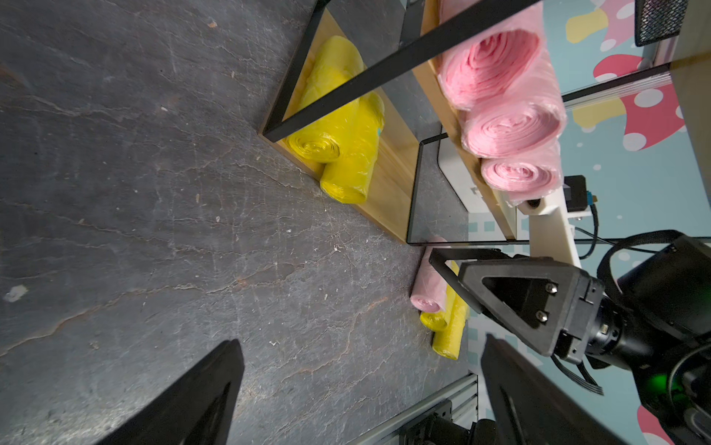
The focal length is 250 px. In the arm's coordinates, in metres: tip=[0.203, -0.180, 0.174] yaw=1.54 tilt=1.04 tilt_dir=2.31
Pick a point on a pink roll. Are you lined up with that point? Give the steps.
Pink roll: pixel (485, 63)
Going straight down, the gripper lands at: (203, 309)
Error right in the image ≈ 0.075 m
Error up in the image ≈ 0.145 m
Image right, in the arm's axes = (cos(yaw), sin(yaw)) = (cos(1.54), sin(1.54)) = (0.031, 1.000)
Image up, in the arm's axes = (-sin(yaw), cos(yaw)) = (-1.000, 0.031)
Move = error right * image right + error up * image up = 0.075 * (0.031, 1.000) + 0.145 * (-1.000, 0.031) = (-0.143, 0.079) m
Goal = tip + move = (0.203, -0.180) + (-0.143, 0.079) = (0.060, -0.101) m
Length of the move = sqrt((-0.143)^2 + 0.079^2) = 0.163 m
Lined up (within 0.02 m)? 0.163 >= 0.02, so no
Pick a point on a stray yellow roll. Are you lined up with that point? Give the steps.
Stray yellow roll: pixel (346, 175)
Going straight down, the gripper lands at: (203, 309)
Error right in the image ≈ 0.111 m
Error up in the image ≈ 0.121 m
Image right, in the arm's axes = (cos(yaw), sin(yaw)) = (cos(1.54), sin(1.54)) = (0.031, 1.000)
Image up, in the arm's axes = (-sin(yaw), cos(yaw)) = (-1.000, 0.031)
Move = error right * image right + error up * image up = 0.111 * (0.031, 1.000) + 0.121 * (-1.000, 0.031) = (-0.118, 0.115) m
Goal = tip + move = (0.203, -0.180) + (-0.118, 0.115) = (0.085, -0.065) m
Length of the move = sqrt((-0.118)^2 + 0.115^2) = 0.165 m
Lined up (within 0.02 m)? 0.165 >= 0.02, so no
